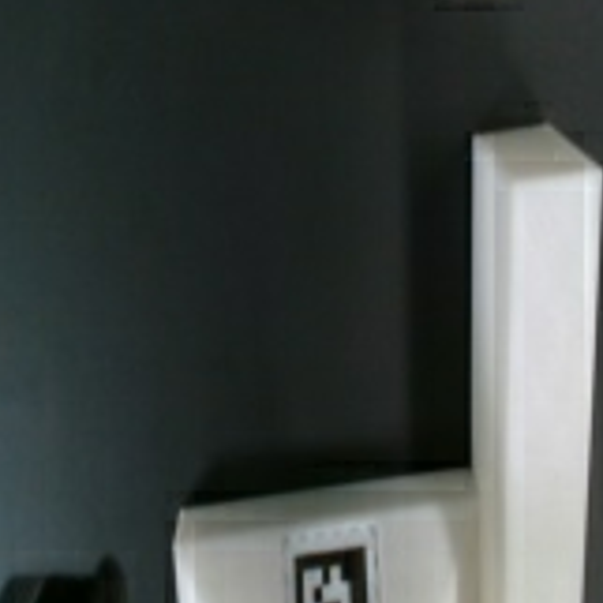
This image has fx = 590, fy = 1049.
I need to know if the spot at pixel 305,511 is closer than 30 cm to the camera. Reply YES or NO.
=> YES.
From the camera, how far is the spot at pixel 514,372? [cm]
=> Roughly 13.3 cm.
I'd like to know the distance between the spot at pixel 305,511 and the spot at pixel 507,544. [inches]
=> Roughly 2.2 in.
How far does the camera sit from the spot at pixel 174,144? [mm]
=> Roughly 154 mm.
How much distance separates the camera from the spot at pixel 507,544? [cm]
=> Roughly 14.2 cm.
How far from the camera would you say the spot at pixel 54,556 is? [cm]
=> Roughly 17.6 cm.
